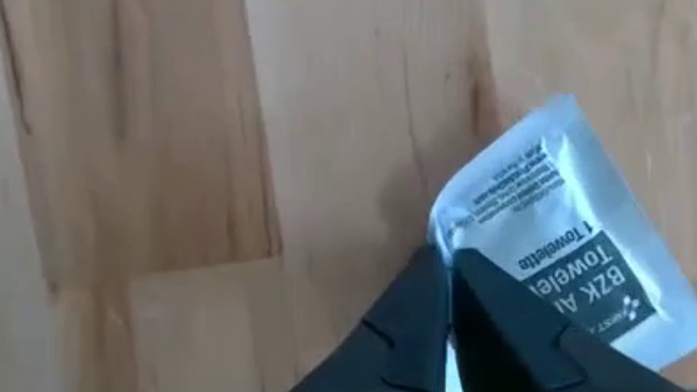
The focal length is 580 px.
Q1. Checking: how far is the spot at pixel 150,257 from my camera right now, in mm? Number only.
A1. 95

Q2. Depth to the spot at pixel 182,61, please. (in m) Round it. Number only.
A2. 0.09

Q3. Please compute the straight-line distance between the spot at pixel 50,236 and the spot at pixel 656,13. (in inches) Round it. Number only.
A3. 4

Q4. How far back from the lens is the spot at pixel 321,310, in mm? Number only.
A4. 96

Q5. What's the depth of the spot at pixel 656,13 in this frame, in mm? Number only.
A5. 89

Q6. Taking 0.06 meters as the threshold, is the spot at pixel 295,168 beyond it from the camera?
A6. Yes.

